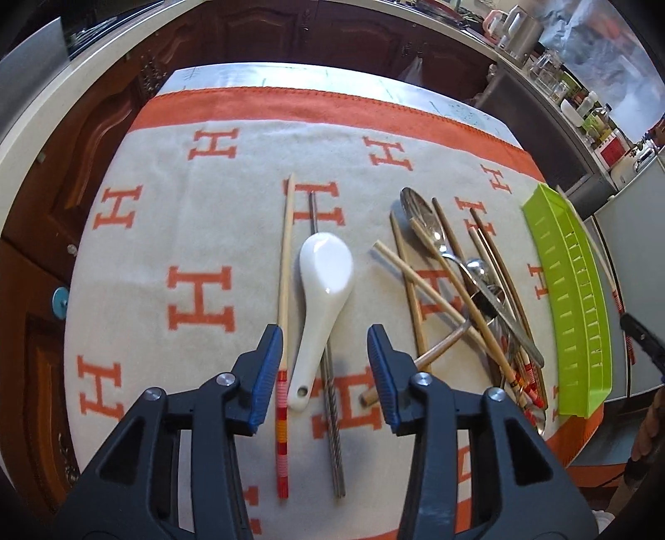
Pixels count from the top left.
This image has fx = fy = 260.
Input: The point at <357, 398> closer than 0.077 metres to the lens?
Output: No.
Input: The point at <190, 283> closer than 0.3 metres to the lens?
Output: Yes.
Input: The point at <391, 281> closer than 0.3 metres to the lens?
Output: Yes.
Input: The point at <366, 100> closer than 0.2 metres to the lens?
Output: No.
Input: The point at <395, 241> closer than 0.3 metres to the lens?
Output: Yes.
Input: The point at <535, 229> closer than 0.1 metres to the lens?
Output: No.
